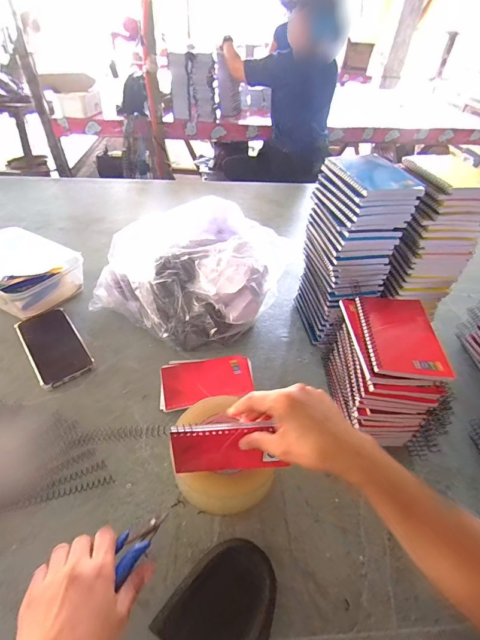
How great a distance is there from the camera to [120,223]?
3.105ft

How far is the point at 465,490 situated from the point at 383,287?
0.990ft

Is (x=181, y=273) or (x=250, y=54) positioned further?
(x=250, y=54)

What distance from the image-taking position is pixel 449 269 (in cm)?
51.4

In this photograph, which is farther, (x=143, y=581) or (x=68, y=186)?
(x=68, y=186)

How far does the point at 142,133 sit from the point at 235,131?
59.0cm

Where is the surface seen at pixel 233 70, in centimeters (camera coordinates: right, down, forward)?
(-3.3, -129.1, 176.2)

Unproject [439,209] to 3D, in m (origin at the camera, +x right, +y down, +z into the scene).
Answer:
(0.267, -0.148, 0.455)

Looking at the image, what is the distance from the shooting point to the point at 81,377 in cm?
53.3

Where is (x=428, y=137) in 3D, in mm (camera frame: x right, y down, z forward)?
(1164, -1127, 2096)

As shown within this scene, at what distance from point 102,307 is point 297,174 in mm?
1763

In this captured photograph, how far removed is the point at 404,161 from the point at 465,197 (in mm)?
146

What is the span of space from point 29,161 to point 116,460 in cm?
231.4

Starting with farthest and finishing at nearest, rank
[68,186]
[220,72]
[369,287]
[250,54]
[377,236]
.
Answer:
[220,72] > [250,54] > [68,186] > [369,287] > [377,236]

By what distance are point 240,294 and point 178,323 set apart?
11.8 centimetres

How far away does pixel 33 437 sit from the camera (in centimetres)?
45.1

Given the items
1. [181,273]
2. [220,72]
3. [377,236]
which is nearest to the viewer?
[377,236]

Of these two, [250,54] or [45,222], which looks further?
[250,54]

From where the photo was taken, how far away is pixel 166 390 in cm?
51.5

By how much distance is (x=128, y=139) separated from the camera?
5.456 ft

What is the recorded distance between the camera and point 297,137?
185.2 centimetres

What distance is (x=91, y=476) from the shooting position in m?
0.420

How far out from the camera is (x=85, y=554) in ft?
1.002
